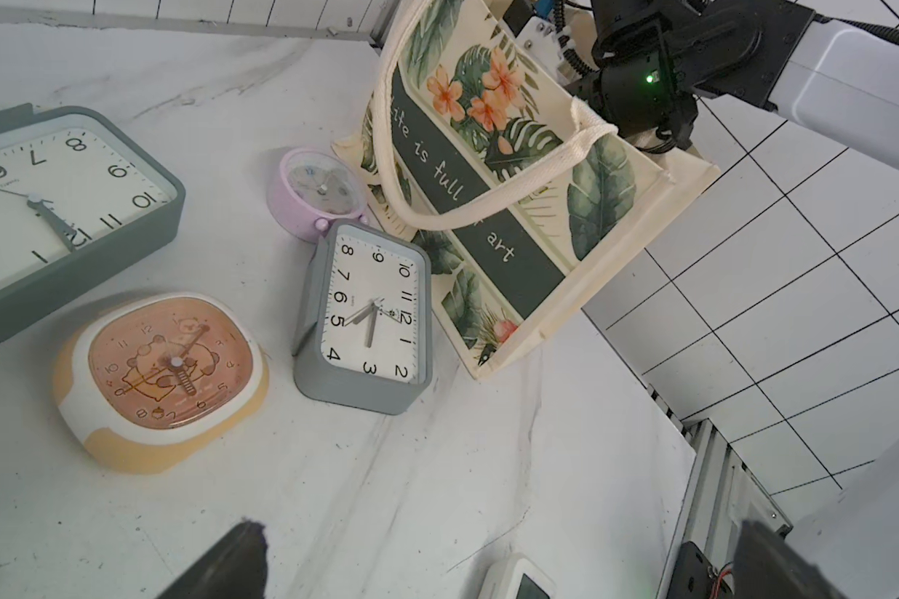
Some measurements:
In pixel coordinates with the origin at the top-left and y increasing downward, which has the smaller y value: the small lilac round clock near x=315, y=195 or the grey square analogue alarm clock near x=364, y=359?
The small lilac round clock
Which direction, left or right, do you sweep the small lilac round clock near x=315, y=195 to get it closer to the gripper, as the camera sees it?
Right
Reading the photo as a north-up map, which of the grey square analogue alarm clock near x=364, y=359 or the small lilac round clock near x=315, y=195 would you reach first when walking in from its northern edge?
The small lilac round clock
